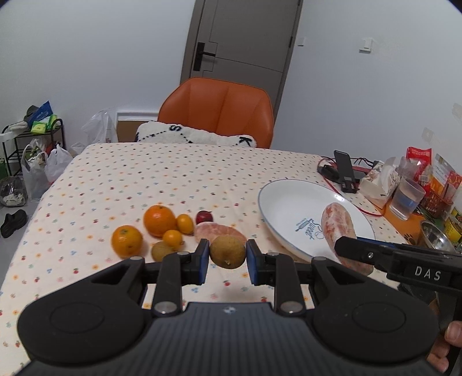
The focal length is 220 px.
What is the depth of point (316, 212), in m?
0.374
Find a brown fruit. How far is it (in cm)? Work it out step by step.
Location: (227, 248)
Edges: (227, 235), (227, 268)
Span in the image = 268 − 235 = 33 px
Physical span ≈ 2.4 cm
Depth = focal length × physical span ÷ span in the image = 220 × 2.4 ÷ 33 = 16.0 cm
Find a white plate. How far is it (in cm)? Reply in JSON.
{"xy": [292, 206], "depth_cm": 37.2}
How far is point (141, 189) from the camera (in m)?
0.347
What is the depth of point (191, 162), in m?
0.465
